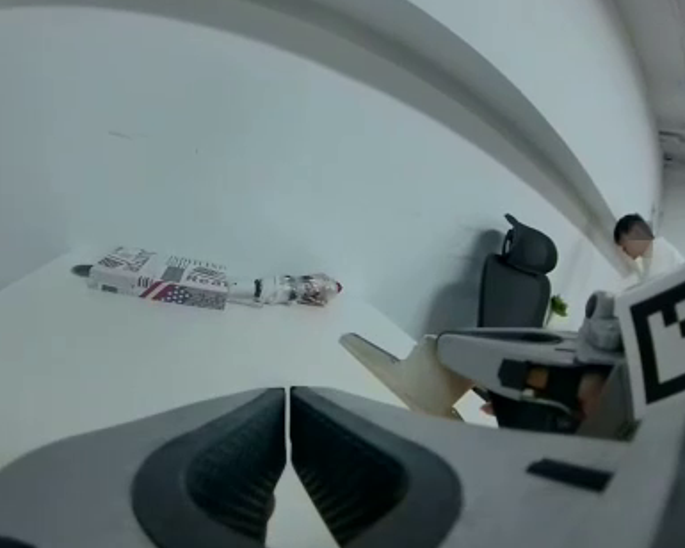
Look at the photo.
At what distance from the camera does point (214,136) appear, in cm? 49.0 centimeters, roughly.
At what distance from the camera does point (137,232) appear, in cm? 48.1 centimeters, roughly.
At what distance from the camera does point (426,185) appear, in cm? 77.7 centimeters, roughly.
